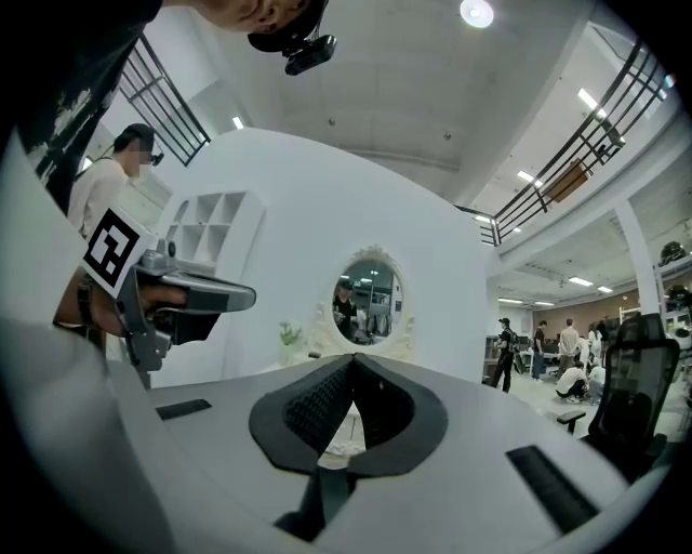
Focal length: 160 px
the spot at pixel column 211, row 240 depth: 104 cm
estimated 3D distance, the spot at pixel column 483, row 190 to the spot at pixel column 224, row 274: 599 cm
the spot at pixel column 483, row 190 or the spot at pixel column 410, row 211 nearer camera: The spot at pixel column 410, row 211
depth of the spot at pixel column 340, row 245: 113 cm
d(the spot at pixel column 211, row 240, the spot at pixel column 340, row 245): 102 cm
